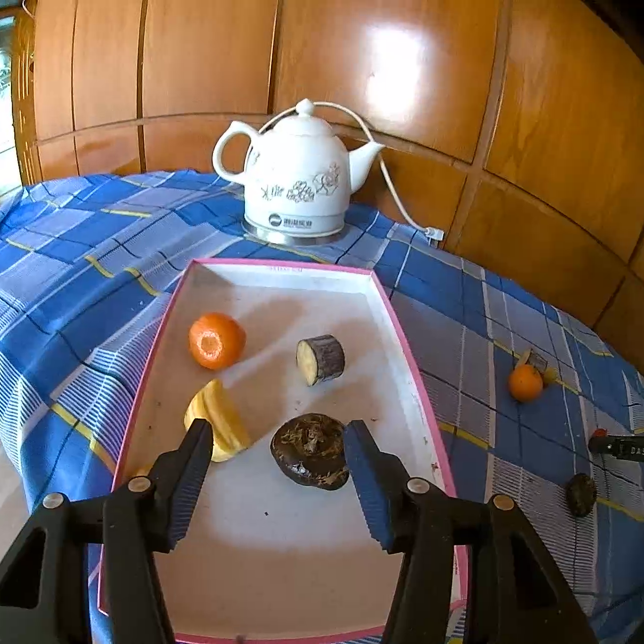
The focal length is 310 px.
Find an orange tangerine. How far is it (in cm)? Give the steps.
Pixel: (216, 341)
Edges: (208, 369), (223, 314)
Apparent size = √((223 - 208)² + (369 - 314)²) = 57 px
True size ≈ 4.1 cm
Depth = focal length × true size / apparent size = 310 × 4.1 / 57 = 22.3 cm
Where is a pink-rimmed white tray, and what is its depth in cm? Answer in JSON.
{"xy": [401, 343], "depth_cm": 22.7}
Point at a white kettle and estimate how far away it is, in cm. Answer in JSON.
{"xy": [297, 174], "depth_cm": 32.7}
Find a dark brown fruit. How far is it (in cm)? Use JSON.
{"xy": [312, 451], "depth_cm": 15.9}
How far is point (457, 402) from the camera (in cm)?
22.8
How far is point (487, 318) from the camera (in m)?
0.326
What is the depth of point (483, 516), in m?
0.060
